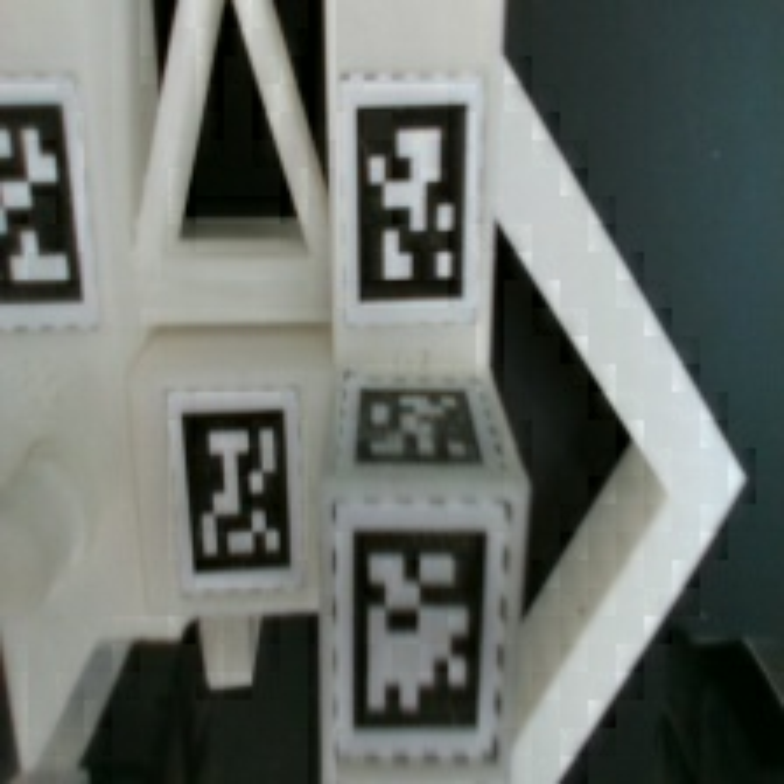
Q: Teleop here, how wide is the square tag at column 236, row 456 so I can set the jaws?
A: Best guess: 2.4cm.
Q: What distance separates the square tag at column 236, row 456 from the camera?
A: Approximately 10.9cm.
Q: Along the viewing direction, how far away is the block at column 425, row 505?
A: The block at column 425, row 505 sits about 7.8cm away.
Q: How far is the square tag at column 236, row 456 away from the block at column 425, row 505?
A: My estimate is 4.7cm.
